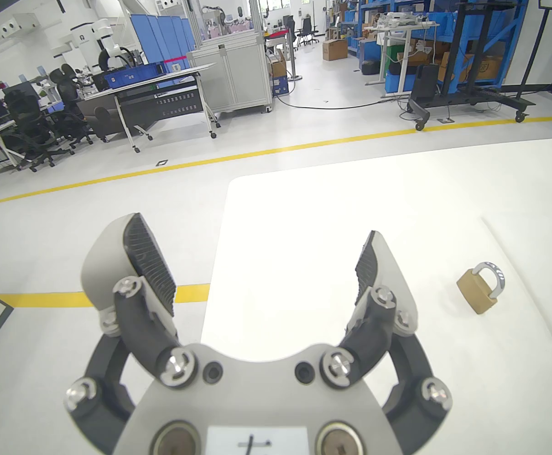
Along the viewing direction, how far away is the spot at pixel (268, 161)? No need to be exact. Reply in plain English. Relative to the camera, the spot at pixel (268, 161) sits at a depth of 208 centimeters.
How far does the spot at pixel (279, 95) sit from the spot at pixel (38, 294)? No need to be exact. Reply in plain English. The segment joining the spot at pixel (38, 294) and the spot at pixel (279, 95) has a length of 388 centimeters.
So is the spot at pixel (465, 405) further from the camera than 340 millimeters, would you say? nope
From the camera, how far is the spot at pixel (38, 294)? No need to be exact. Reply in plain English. Relative to the camera, the spot at pixel (38, 294) sits at a depth of 128 centimeters.
